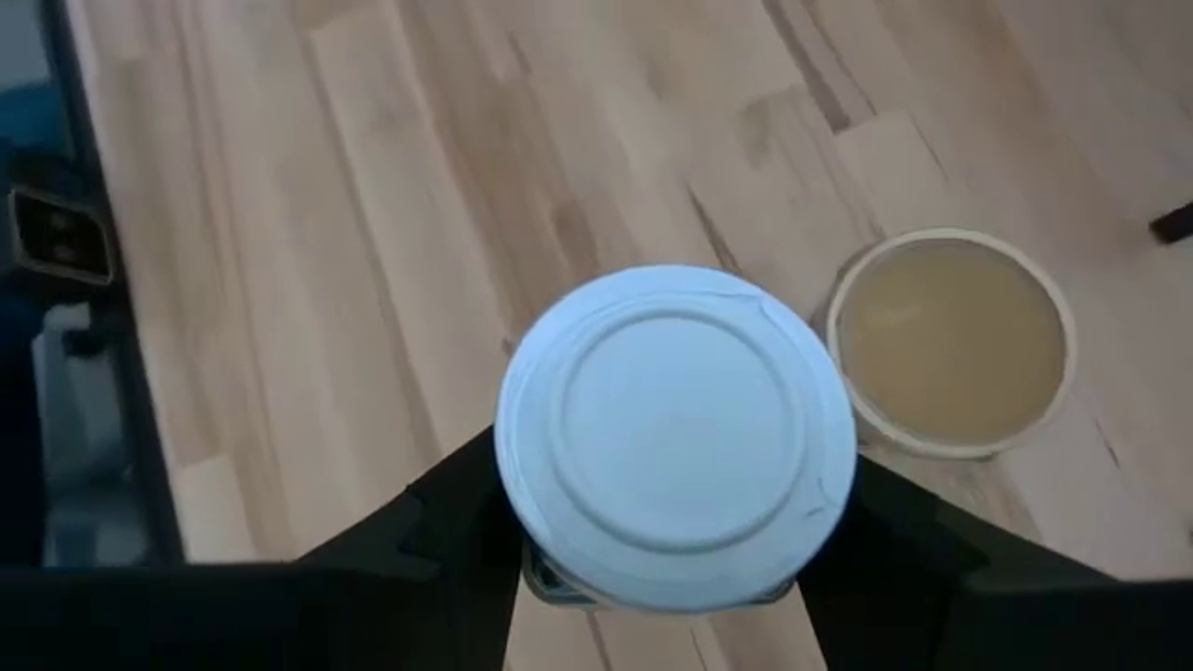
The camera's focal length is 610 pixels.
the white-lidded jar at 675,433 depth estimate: 7cm
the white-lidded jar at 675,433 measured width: 4cm
